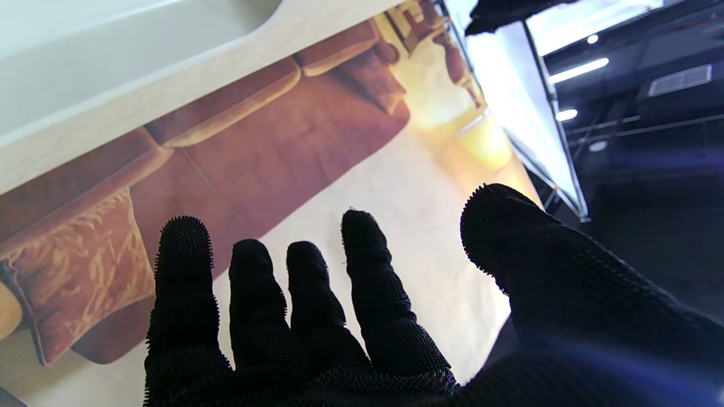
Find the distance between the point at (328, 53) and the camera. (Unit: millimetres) 862
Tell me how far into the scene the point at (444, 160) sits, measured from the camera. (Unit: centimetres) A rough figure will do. 108
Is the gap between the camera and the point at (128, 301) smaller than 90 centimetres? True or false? true
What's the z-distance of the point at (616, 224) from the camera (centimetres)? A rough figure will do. 310
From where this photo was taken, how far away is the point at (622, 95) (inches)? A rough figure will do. 134
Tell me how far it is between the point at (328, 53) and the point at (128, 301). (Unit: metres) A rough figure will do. 0.77
